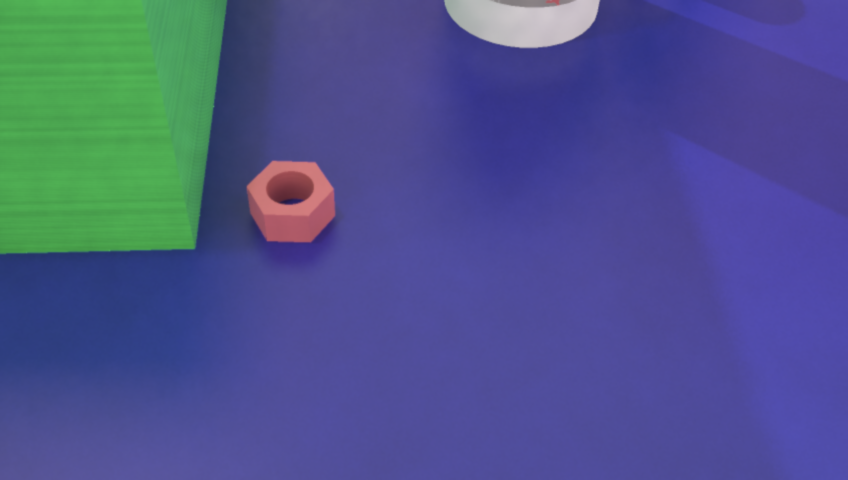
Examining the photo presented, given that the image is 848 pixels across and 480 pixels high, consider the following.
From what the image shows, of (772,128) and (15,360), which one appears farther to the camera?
(772,128)

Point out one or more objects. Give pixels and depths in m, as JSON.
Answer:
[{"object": "nut", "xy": [291, 187], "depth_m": 0.262}]

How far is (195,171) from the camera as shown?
0.256 metres

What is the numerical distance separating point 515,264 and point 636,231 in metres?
0.035

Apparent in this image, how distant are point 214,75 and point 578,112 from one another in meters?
0.108

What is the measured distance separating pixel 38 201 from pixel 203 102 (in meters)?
0.055

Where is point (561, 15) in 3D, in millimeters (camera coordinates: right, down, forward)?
(42, -69, 306)

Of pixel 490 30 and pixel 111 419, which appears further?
pixel 490 30

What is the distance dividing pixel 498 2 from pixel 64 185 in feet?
0.461

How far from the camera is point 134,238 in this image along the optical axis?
0.815 ft

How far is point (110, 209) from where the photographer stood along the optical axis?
9.46 inches

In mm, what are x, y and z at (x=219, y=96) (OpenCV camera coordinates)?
(-60, -42, 292)

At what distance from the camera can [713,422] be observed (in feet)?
0.730

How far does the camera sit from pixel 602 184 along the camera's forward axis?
0.272m

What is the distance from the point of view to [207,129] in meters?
0.278

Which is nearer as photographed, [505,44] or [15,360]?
[15,360]

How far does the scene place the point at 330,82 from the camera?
0.978 ft

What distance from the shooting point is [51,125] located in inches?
8.65
